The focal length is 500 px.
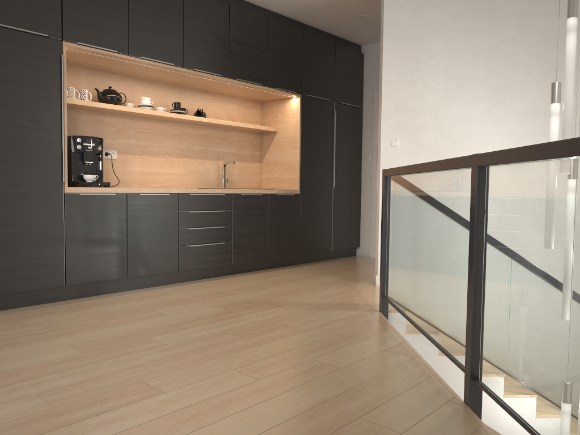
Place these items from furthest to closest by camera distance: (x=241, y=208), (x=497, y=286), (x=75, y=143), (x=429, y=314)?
(x=241, y=208)
(x=75, y=143)
(x=429, y=314)
(x=497, y=286)

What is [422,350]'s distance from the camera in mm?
3613

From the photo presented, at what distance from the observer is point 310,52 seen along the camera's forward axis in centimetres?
562

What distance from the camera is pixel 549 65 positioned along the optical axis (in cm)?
447

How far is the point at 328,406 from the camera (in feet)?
6.51

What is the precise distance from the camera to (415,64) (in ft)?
14.5

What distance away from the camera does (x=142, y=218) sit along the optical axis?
4.15 m

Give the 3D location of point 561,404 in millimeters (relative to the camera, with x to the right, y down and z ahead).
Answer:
(765, 526, 1415)

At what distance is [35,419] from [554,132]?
11.0ft

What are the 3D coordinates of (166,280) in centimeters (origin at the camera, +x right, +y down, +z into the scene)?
(-109, 55, 441)

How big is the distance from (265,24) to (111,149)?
1.99 m

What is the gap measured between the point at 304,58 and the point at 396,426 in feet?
14.8

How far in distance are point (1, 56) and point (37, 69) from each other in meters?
0.23

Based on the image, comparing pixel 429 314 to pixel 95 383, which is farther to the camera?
pixel 429 314

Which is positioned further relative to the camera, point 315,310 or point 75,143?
point 75,143

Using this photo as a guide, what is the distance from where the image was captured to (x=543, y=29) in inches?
175

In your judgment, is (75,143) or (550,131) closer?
(550,131)

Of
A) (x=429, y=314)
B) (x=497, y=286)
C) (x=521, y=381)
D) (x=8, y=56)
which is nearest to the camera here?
(x=521, y=381)

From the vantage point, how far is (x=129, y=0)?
3975mm

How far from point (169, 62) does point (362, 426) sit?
137 inches

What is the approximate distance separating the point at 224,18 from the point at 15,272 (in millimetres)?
2863

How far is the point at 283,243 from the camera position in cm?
544

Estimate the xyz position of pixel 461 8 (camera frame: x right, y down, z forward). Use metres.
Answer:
(1.50, -1.83, 4.40)
